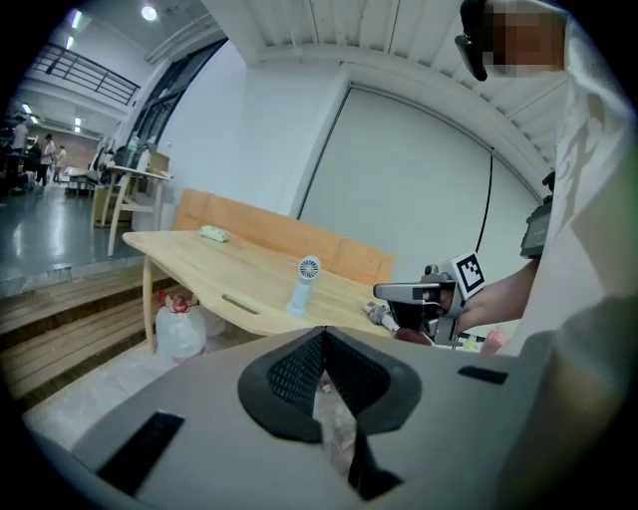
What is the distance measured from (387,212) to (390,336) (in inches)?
39.82

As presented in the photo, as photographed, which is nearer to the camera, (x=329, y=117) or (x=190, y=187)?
(x=329, y=117)

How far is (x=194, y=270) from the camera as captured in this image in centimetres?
42.5

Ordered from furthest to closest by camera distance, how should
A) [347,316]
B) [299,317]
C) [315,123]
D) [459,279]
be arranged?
1. [315,123]
2. [347,316]
3. [299,317]
4. [459,279]

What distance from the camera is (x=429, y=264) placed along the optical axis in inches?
45.69

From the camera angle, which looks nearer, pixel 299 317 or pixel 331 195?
pixel 299 317

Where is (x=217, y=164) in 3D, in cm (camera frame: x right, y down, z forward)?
(-98.8, -84.1, 115.0)

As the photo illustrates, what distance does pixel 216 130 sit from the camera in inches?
43.98

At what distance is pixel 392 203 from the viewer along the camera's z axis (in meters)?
1.17

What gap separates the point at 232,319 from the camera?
313 millimetres

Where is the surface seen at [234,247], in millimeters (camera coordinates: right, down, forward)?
(-512, -31, 818)

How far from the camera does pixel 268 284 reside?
0.55 metres

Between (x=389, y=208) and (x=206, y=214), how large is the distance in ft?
5.19

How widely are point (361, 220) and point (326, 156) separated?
0.66 m

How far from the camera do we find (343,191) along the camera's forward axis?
122.3cm

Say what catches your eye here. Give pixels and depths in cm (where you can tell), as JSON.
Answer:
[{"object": "white bag", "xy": [179, 328]}, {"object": "fan", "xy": [305, 283], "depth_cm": 41.4}]

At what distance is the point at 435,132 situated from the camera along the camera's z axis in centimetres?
103.8

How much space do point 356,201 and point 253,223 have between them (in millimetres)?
850
